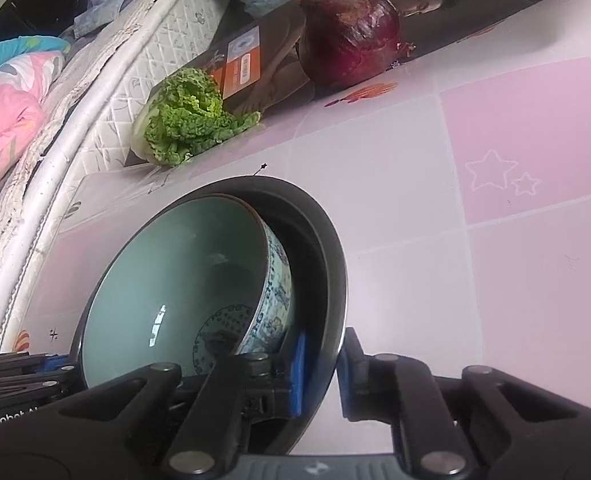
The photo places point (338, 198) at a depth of 242 mm.
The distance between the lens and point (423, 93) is 253 mm.
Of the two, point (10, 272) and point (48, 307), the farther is point (10, 272).
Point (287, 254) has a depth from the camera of 156 mm.
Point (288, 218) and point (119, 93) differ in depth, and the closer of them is point (288, 218).
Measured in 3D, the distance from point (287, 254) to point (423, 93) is 161 mm.
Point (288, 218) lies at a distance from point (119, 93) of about 767 mm.
